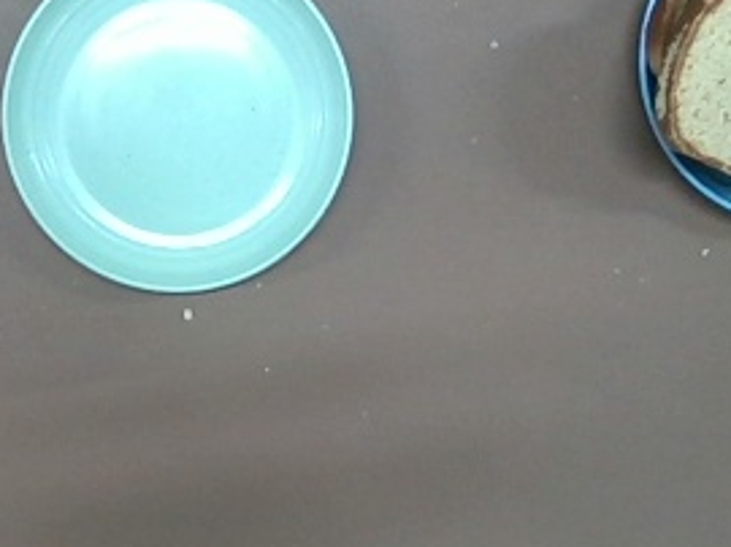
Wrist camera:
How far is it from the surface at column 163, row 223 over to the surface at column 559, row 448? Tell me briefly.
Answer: About 11.0 inches apart.
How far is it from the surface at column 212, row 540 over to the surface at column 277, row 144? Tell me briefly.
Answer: I get 9.7 inches.
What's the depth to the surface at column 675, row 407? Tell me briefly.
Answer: About 26.9 inches.
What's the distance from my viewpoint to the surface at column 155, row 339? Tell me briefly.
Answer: Looks like 24.5 inches.
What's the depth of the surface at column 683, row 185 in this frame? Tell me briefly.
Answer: 26.1 inches.
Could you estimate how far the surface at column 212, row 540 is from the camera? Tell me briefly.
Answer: The camera is 25.5 inches from the surface at column 212, row 540.
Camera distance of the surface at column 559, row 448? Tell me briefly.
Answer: 26.6 inches from the camera.
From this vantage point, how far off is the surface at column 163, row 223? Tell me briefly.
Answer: The depth is 23.9 inches.
